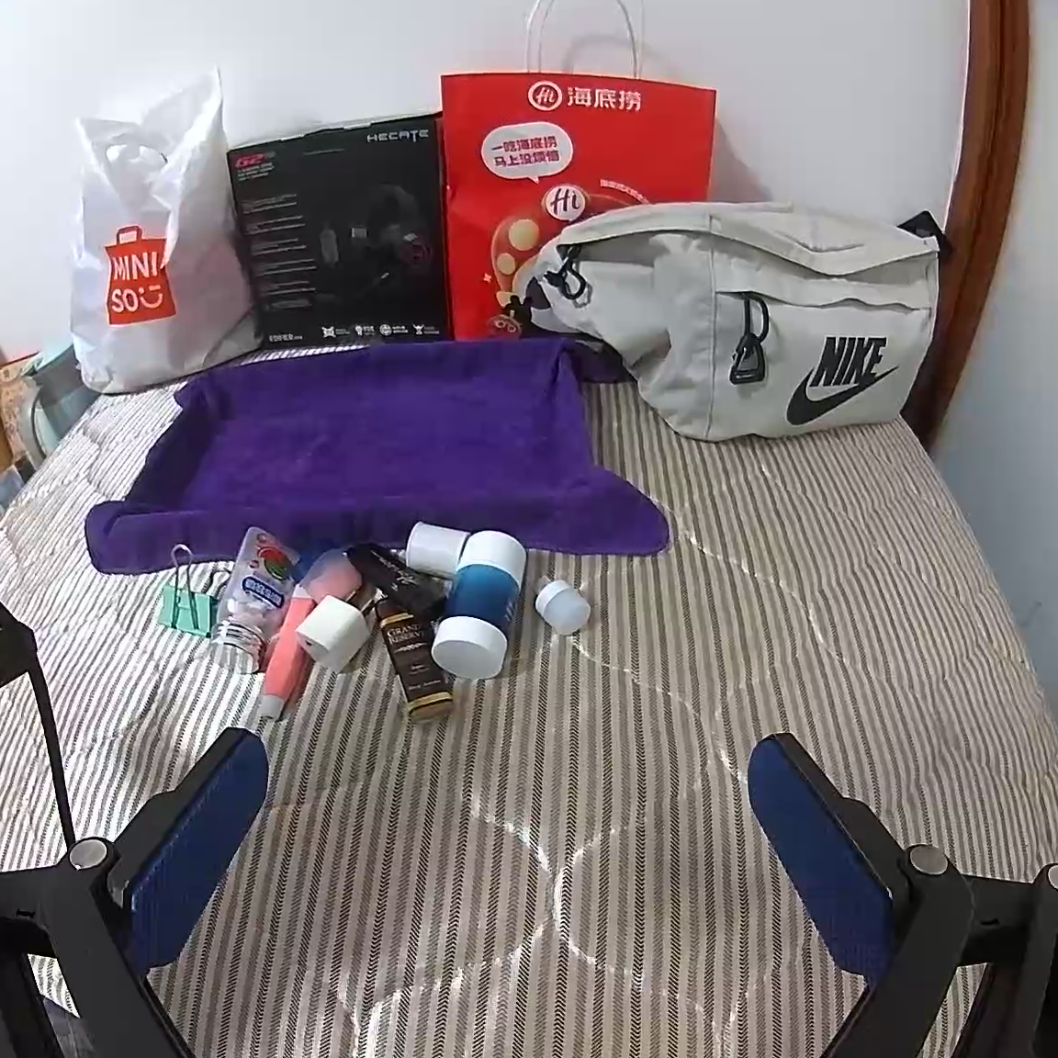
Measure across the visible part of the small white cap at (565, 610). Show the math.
Physical size ≈ 3.1 cm
Edge pixels: (542, 587), (582, 627)
Apparent size = √((582 − 542)² + (627 − 587)²) = 57 px
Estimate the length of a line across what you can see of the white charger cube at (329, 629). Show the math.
Physical size ≈ 3.4 cm
Edge pixels: (311, 612), (358, 655)
Apparent size = √((358 − 311)² + (655 − 612)²) = 64 px
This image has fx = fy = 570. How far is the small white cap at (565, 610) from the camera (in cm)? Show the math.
Distance = focal length × physical size / apparent size = 570 × 3.1 / 57 = 31.0 cm
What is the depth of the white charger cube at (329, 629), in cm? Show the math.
Distance = focal length × physical size / apparent size = 570 × 3.4 / 64 = 30.3 cm
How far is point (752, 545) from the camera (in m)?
0.347
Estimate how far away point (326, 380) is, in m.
0.464
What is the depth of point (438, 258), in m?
0.469
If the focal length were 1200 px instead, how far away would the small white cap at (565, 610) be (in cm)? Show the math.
Distance = focal length × physical size / apparent size = 1200 × 3.1 / 57 = 65.3 cm
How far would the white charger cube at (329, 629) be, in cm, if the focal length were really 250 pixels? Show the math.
Distance = focal length × physical size / apparent size = 250 × 3.4 / 64 = 13.3 cm
